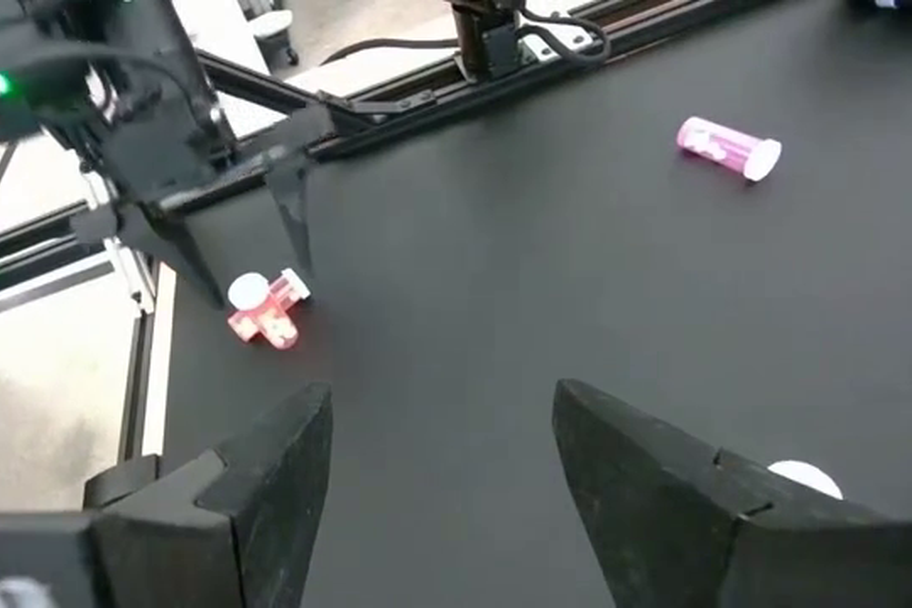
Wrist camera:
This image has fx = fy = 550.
Which way to the white cap at (249, 289) from the tool tip, left or right? left
What distance is the white cap at (249, 289) from the camera at? about 36.9 centimeters
